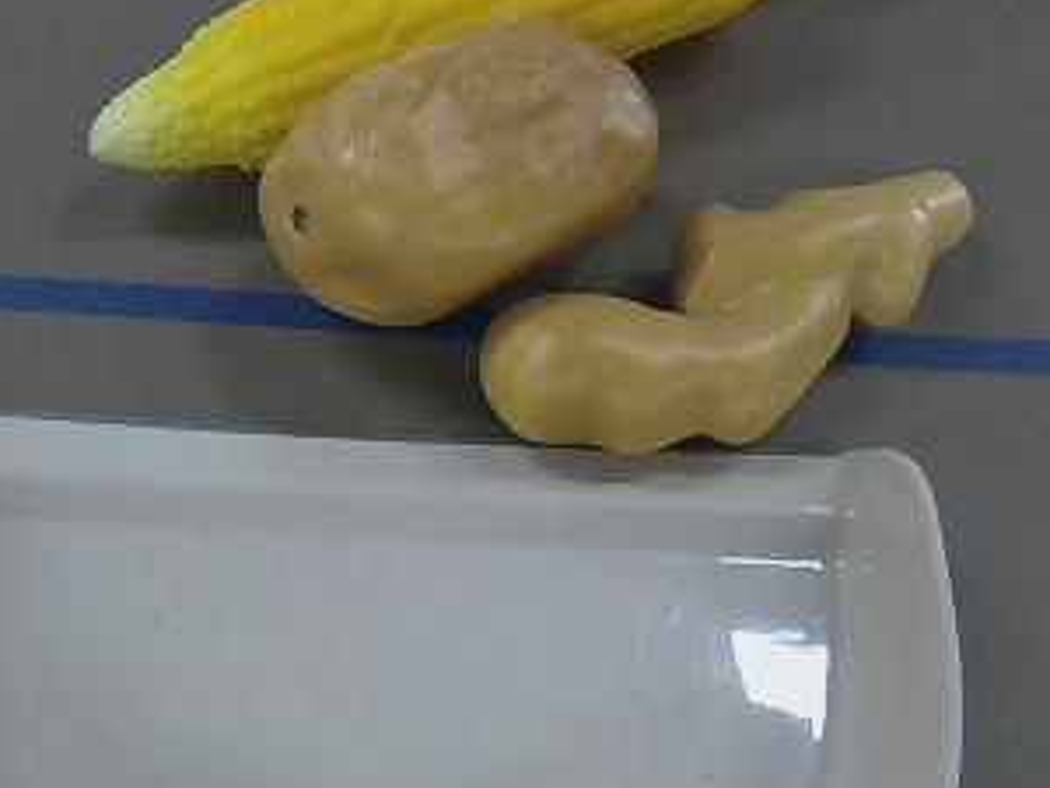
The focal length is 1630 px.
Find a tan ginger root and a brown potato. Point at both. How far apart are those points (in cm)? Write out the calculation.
Tan ginger root: at (617, 376), depth ≈ 35.1 cm
Brown potato: at (470, 159), depth ≈ 34.2 cm
Offset across the image ≈ 5.5 cm
Depth offset = 35.1 − 34.2 = 0.9 cm
Straight-line distance = √(offset across the image² + depth offset²) = √(5.5² + 0.9²) = 5.6 cm
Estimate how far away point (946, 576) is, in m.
0.339
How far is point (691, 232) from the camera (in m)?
0.380
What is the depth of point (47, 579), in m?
0.349
